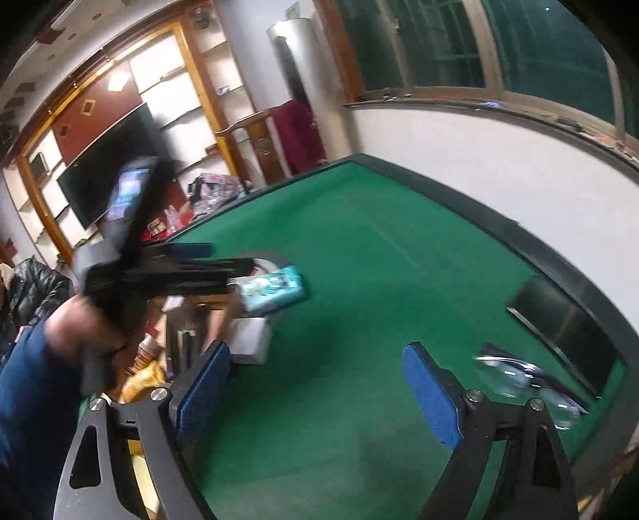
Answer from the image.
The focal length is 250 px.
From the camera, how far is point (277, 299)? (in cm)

30.9 centimeters.

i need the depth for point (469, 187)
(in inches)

41.6 inches.

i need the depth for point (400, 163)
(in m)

1.551 meters.

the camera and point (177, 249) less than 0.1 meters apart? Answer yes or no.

No.

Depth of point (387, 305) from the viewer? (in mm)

264 millimeters.

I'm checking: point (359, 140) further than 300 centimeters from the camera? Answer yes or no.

No.

